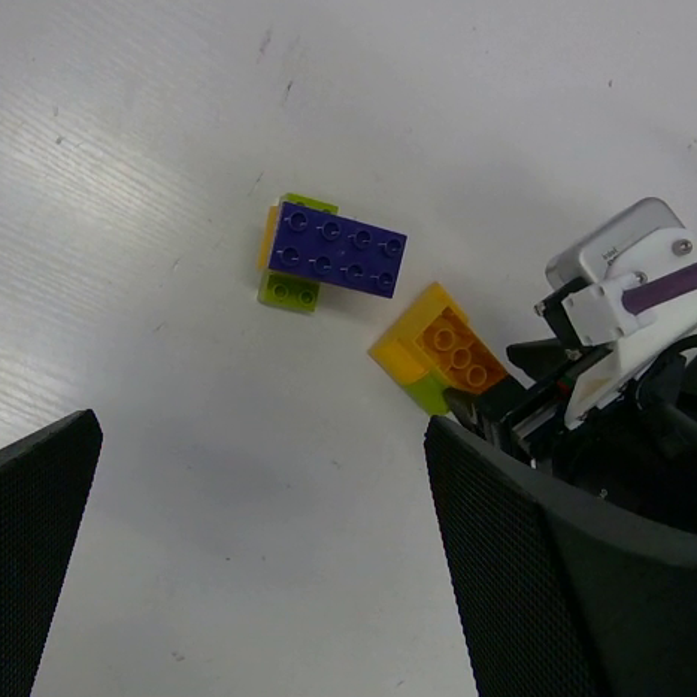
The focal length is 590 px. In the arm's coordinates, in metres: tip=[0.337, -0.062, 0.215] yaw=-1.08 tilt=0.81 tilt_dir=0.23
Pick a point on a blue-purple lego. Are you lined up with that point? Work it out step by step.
Blue-purple lego: at (320, 245)
Going straight down, the gripper lands at: (188, 347)
Gap right in the picture ~ 0.052 m
Gap up in the picture ~ 0.055 m
Picture right, in the arm's axes = (cos(yaw), sin(yaw)) = (cos(-1.08), sin(-1.08)) = (0.471, -0.882)
Picture up, in the arm's axes = (-sin(yaw), cos(yaw)) = (0.882, 0.471)
Move = gap right * picture right + gap up * picture up = 0.052 * (0.471, -0.882) + 0.055 * (0.882, 0.471) = (0.073, -0.020) m
New position = tip + move = (0.337, -0.062) + (0.073, -0.020) = (0.410, -0.082) m
Length of the move = sqrt(0.073**2 + (-0.020)**2) = 0.076 m
Lined up (within 0.02 m)? 0.076 >= 0.02, so no
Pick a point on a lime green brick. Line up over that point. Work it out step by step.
Lime green brick: at (279, 290)
Going straight down, the gripper lands at: (188, 347)
Gap right in the picture ~ 0.050 m
Gap up in the picture ~ 0.034 m
Picture right, in the arm's axes = (cos(yaw), sin(yaw)) = (cos(-1.08), sin(-1.08)) = (0.471, -0.882)
Picture up, in the arm's axes = (-sin(yaw), cos(yaw)) = (0.882, 0.471)
Move = gap right * picture right + gap up * picture up = 0.050 * (0.471, -0.882) + 0.034 * (0.882, 0.471) = (0.054, -0.028) m
New position = tip + move = (0.337, -0.062) + (0.054, -0.028) = (0.391, -0.090) m
Length of the move = sqrt(0.054**2 + (-0.028)**2) = 0.061 m
Lined up already (within 0.02 m)? 0.061 >= 0.02, so no
